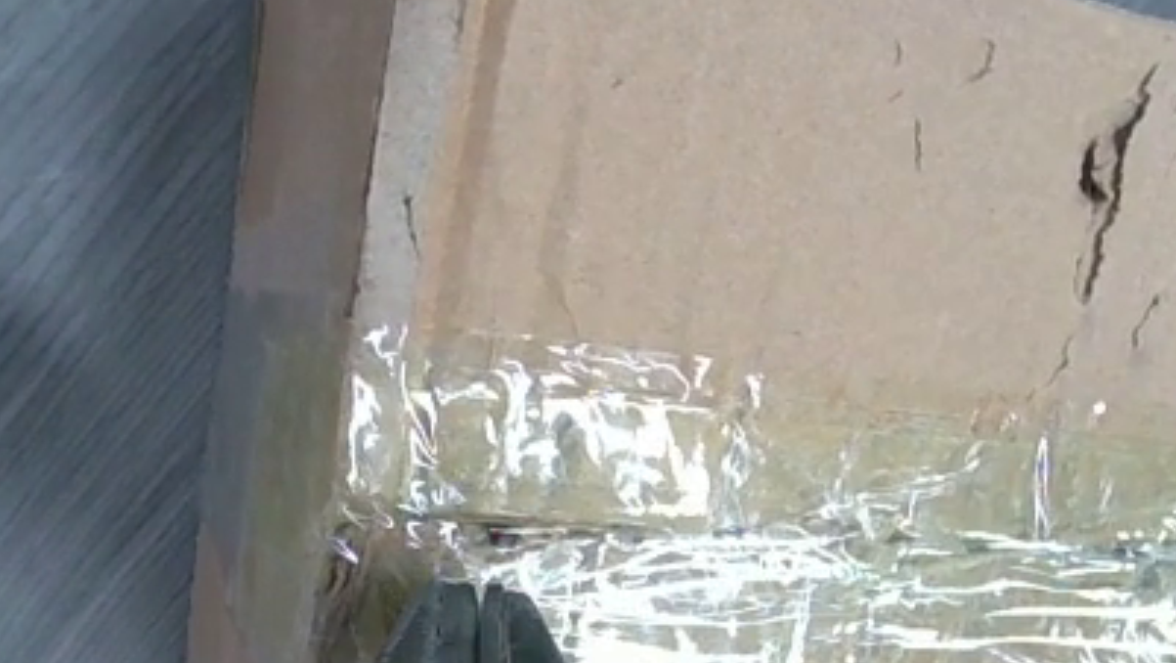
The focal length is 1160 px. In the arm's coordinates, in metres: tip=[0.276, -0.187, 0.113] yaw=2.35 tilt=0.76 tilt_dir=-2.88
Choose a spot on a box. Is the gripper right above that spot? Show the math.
Box: at (913, 341)
Going straight down, the gripper lands at: (265, 446)
Offset right in the image: about 0.072 m
Offset up in the image: about 0.030 m
Image right, in the arm's axes = (cos(yaw), sin(yaw)) = (cos(2.35), sin(2.35)) = (-0.703, 0.711)
Image up, in the arm's axes = (-sin(yaw), cos(yaw)) = (-0.711, -0.703)
Move = offset right * image right + offset up * image up = 0.072 * (-0.703, 0.711) + 0.030 * (-0.711, -0.703) = (-0.072, 0.030) m
New position = tip + move = (0.276, -0.187) + (-0.072, 0.030) = (0.204, -0.157) m
Length of the move = sqrt((-0.072)^2 + 0.030^2) = 0.078 m
Lined up (within 0.02 m)? 0.078 >= 0.02, so no
